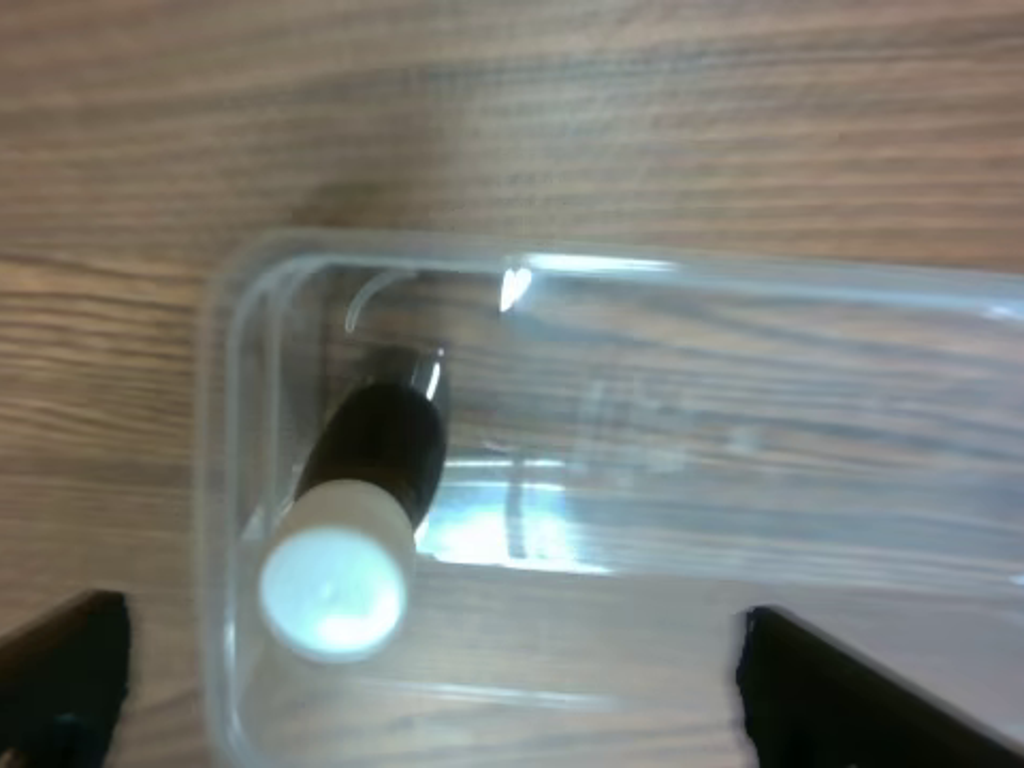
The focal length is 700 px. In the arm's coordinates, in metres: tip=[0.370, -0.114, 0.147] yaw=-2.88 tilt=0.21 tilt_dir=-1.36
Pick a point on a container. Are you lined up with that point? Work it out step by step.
Container: at (801, 436)
Spot straight below the gripper: (424, 378)
Gap right in the picture ≈ 0.135 m
Gap up in the picture ≈ -0.019 m
Picture right, in the arm's axes = (cos(yaw), sin(yaw)) = (cos(-2.88), sin(-2.88)) = (-0.966, -0.259)
Picture up, in the arm's axes = (-sin(yaw), cos(yaw)) = (0.259, -0.966)
Move = gap right × picture right + gap up × picture up = 0.135 × (-0.966, -0.259) + (-0.019) × (0.259, -0.966) = (-0.135, -0.017) m
New position = tip + move = (0.370, -0.114) + (-0.135, -0.017) = (0.235, -0.131) m
Distance to move = √((-0.135)² + (-0.017)²) = 0.136 m
Lined up (within 0.02 m)? 0.136 ≥ 0.02, so no
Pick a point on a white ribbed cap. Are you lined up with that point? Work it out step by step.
White ribbed cap: at (340, 555)
Spot straight below the gripper: (424, 378)
Gap right in the picture ≈ -0.015 m
Gap up in the picture ≈ -0.006 m
Picture right, in the arm's axes = (cos(yaw), sin(yaw)) = (cos(-2.88), sin(-2.88)) = (-0.966, -0.259)
Picture up, in the arm's axes = (-sin(yaw), cos(yaw)) = (0.259, -0.966)
Move = gap right × picture right + gap up × picture up = -0.015 × (-0.966, -0.259) + (-0.006) × (0.259, -0.966) = (0.013, 0.010) m
New position = tip + move = (0.370, -0.114) + (0.013, 0.010) = (0.383, -0.104) m
Distance to move = √(0.013² + 0.010²) = 0.016 m
Lined up (within 0.02 m)? 0.016 < 0.02, so yes
